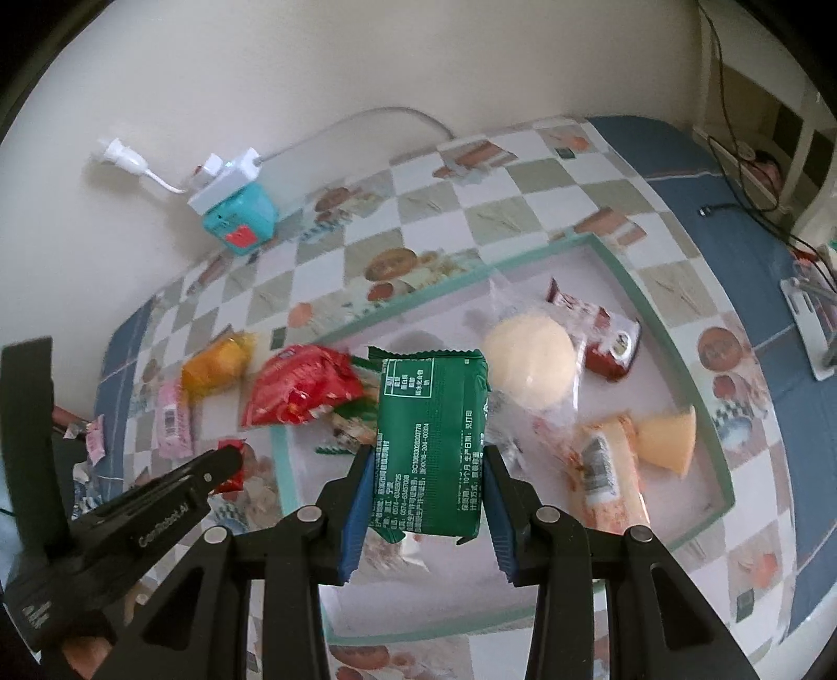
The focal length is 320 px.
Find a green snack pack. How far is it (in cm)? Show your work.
Pixel: (434, 395)
Edges: (376, 444), (483, 443)
Apparent size = √((483 − 376)² + (444 − 443)²) = 107 px
Physical size ≈ 3.8 cm
Distance from the camera = focal length × physical size / apparent size = 320 × 3.8 / 107 = 11.4 cm
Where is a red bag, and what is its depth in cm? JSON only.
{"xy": [301, 383], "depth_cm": 21.0}
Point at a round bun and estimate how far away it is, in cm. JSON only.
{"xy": [530, 355], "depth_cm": 16.1}
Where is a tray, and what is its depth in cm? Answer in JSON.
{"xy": [463, 596], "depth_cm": 17.3}
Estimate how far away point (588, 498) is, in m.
0.15
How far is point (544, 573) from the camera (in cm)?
6.1
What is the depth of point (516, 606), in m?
0.16
